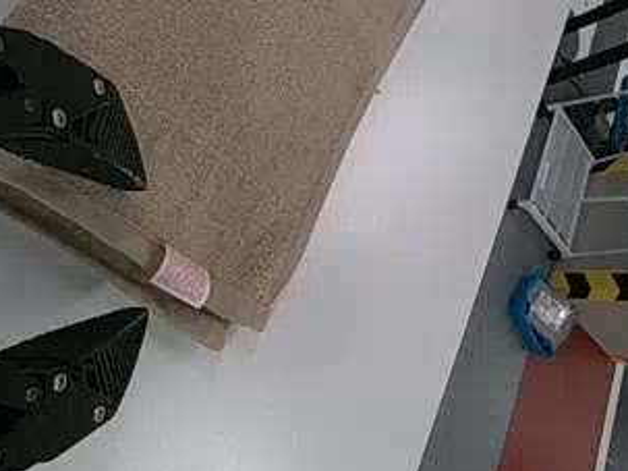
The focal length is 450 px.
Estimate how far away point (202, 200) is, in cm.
22.9
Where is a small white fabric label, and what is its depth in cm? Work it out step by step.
Pixel: (181, 276)
Opposite edges: (160, 265), (207, 291)
Apparent size = sqrt((207 - 160)**2 + (291 - 265)**2) = 54 px
True size ~ 2.5 cm
Distance from the camera = focal length * true size / apparent size = 450 * 2.5 / 54 = 20.8 cm
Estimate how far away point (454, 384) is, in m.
1.60
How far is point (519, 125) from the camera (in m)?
0.41
